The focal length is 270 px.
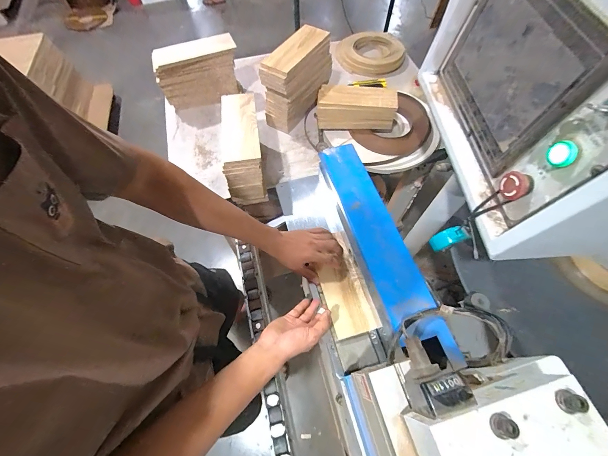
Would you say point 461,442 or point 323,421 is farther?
point 323,421

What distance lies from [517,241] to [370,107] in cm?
60.7

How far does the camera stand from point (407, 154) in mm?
866

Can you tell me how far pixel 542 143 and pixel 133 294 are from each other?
58.2 centimetres

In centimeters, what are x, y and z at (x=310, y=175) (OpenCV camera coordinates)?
(1.9, -16.1, 83.2)

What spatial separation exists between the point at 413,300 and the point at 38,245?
565 mm

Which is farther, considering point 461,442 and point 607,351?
point 607,351

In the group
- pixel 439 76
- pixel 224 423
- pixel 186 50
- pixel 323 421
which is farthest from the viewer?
pixel 323 421

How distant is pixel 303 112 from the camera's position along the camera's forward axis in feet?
3.223

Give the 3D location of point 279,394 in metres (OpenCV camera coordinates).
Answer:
(-0.050, 0.342, 0.556)

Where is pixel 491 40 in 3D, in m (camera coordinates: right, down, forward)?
(0.298, -0.298, 0.429)

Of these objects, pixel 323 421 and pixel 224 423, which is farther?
pixel 323 421

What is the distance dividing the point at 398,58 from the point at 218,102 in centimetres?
74.4

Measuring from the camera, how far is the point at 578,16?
30.6cm

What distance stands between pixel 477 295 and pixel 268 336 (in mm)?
467

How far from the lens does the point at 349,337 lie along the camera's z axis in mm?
591

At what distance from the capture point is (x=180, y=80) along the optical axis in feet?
2.849

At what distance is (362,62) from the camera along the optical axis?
1.089m

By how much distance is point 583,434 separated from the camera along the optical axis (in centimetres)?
24.6

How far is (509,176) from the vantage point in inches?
14.74

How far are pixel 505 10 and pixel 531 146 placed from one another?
212 mm

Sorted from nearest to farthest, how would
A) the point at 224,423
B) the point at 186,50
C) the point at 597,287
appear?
the point at 224,423 → the point at 597,287 → the point at 186,50

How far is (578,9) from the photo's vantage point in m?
0.305
